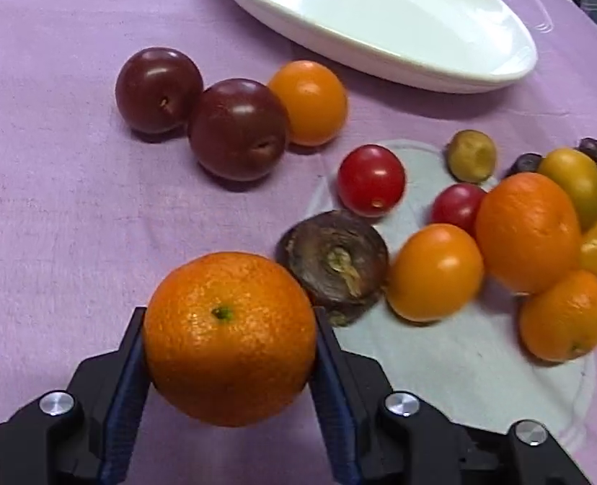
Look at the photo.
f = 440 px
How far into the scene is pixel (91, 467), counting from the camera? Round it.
about 6 centimetres

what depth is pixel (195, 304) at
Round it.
about 10 centimetres

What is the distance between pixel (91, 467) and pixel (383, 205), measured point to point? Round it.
about 14 centimetres

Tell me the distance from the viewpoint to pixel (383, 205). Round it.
about 18 centimetres

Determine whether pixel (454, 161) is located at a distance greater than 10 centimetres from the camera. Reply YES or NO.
YES

